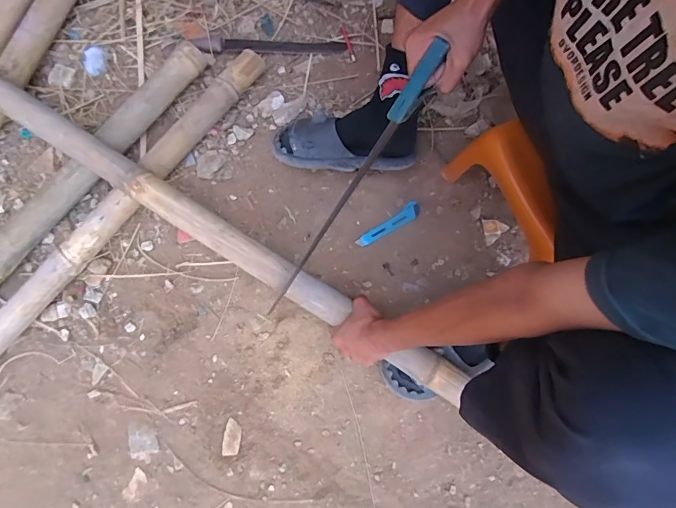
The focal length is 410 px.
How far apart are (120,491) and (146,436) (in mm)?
104

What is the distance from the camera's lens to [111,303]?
812 mm

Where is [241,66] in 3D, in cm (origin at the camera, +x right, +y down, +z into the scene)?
(-20.3, -39.4, 86.6)

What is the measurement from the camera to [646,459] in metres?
0.261

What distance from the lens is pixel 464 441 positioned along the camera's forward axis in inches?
30.07

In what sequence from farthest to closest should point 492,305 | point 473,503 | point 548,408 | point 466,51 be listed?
point 473,503
point 466,51
point 492,305
point 548,408

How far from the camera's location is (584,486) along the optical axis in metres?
0.290

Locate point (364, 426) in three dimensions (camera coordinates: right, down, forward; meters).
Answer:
(0.049, 0.319, 0.763)

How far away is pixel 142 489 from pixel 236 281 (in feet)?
1.317

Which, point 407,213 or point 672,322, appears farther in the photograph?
point 407,213

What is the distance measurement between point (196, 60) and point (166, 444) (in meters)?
0.760

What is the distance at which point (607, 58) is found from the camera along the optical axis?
0.323 metres

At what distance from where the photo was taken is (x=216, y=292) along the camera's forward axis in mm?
820

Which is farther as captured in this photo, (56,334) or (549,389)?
(56,334)

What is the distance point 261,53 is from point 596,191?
770 mm

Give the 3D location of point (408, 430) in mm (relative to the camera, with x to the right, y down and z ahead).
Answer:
(132, 328, 765)

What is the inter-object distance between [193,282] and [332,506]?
48.9 centimetres

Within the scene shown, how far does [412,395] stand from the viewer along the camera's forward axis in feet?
2.488

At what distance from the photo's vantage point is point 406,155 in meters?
0.834

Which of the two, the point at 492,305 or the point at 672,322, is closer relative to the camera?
the point at 672,322

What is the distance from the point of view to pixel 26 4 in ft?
2.771

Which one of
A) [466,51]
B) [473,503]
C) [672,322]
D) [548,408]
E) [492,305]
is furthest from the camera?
[473,503]

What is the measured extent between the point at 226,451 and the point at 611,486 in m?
0.647
